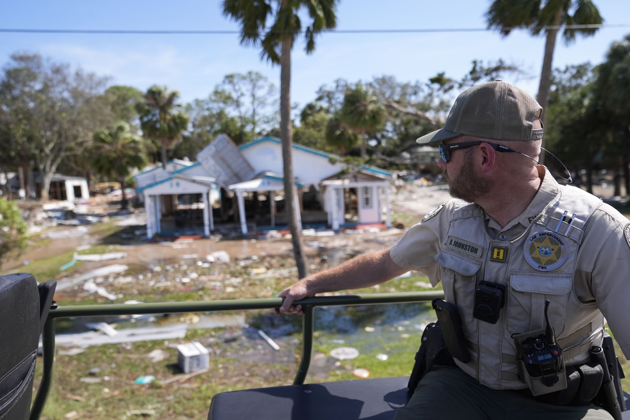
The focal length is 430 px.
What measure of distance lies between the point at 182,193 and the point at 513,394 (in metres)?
20.9

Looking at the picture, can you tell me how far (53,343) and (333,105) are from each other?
51.7 meters

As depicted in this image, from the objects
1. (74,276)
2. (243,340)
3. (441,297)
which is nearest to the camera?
(441,297)

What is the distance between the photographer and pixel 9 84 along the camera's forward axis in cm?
3661

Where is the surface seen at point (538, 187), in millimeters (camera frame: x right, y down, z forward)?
(886, -88, 1716)

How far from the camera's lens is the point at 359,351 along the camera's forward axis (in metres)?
6.89

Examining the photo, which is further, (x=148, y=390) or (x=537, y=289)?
(x=148, y=390)

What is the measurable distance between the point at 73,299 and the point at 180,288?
245 centimetres

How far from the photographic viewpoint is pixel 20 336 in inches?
55.8

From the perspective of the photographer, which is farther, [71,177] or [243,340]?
[71,177]

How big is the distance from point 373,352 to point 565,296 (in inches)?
224

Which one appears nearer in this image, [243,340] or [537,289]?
[537,289]

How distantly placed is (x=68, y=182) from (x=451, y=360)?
138 feet

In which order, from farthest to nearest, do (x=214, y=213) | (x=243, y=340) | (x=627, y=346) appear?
(x=214, y=213) → (x=243, y=340) → (x=627, y=346)

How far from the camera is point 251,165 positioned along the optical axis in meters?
24.2

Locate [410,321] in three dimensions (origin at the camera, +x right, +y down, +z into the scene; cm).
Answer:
(187, 218, 841)

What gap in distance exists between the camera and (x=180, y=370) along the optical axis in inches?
244

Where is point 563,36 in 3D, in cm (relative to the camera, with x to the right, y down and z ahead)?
(583, -407, 1021)

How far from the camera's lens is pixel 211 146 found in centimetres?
2315

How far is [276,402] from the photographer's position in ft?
6.72

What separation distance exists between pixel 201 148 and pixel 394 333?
4152cm

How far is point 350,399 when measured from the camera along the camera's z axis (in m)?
2.09

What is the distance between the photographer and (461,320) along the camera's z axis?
5.79ft
